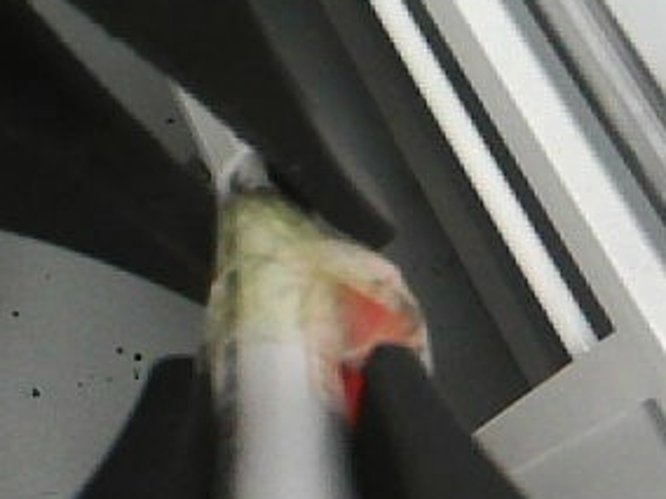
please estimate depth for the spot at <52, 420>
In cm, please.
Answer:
Approximately 103.6 centimeters
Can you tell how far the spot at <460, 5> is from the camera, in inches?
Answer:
Approximately 13.3 inches
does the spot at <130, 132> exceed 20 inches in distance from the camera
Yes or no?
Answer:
No
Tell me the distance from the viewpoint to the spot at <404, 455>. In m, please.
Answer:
Approximately 0.093 meters
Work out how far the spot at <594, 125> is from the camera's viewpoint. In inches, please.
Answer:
Approximately 12.2 inches
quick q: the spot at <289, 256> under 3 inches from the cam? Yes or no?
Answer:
No
